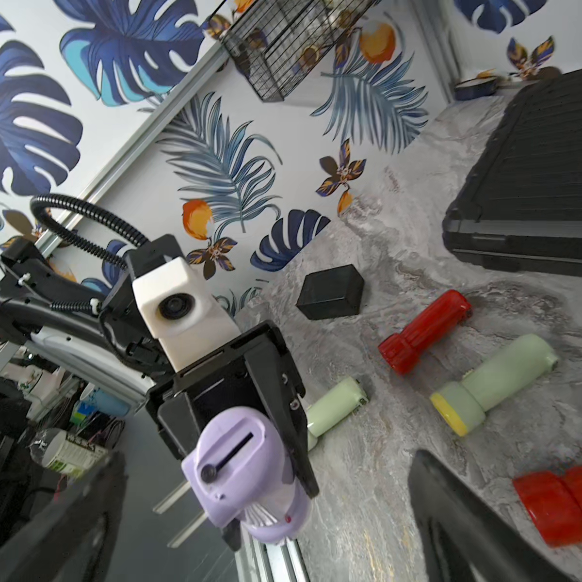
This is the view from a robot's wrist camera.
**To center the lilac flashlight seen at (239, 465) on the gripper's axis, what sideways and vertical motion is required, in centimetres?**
1.2 centimetres to the left and 2.2 centimetres down

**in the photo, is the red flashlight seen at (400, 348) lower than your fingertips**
no

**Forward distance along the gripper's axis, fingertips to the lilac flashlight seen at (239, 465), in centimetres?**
1.7 centimetres

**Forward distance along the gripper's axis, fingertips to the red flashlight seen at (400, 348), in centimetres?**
27.6 centimetres

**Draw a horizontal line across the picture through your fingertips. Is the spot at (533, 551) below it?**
yes

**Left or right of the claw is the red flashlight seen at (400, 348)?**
right

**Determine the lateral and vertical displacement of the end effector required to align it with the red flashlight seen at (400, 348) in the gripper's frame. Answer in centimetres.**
16.6 centimetres to the right and 16.4 centimetres down

